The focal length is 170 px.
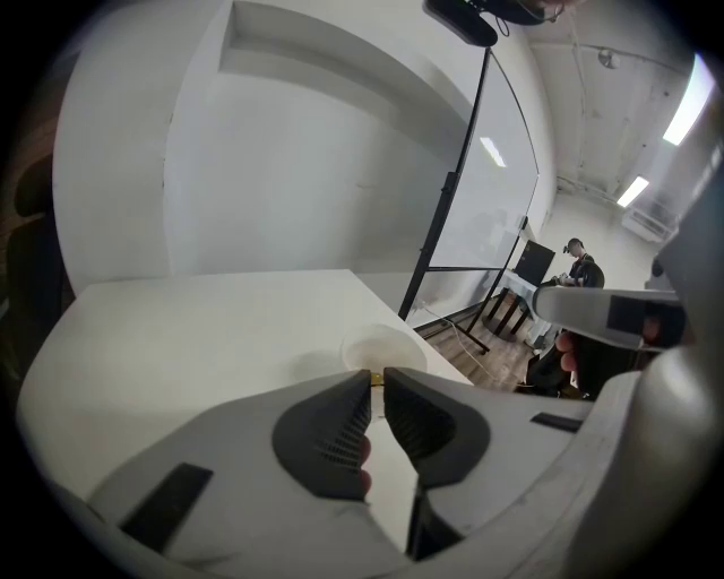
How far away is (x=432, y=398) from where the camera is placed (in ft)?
0.219

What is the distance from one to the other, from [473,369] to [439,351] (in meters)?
0.325

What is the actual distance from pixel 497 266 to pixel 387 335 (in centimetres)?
121.7

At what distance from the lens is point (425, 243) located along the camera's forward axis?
0.515m

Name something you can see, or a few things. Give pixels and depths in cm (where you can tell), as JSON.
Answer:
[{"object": "cup", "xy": [386, 342], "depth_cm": 22.0}, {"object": "wheeled whiteboard", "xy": [465, 215], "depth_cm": 52.9}, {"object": "yellow spoon", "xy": [376, 376]}]

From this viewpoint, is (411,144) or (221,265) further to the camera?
(411,144)

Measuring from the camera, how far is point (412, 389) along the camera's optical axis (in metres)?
0.079

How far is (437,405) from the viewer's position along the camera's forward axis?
6.1 centimetres

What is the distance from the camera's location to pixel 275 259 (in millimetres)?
565

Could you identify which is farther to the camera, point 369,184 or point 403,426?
point 369,184

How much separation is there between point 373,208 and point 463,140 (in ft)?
2.292

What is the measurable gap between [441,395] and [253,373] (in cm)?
22.9

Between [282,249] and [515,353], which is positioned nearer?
[282,249]

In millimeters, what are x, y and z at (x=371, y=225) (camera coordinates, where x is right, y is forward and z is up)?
(22, 710, 268)

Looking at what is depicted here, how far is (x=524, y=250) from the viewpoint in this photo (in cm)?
151.9

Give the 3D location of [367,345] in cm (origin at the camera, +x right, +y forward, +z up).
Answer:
(0.1, 21.9, -7.7)

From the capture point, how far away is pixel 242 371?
0.184 metres

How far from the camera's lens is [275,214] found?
0.490 metres
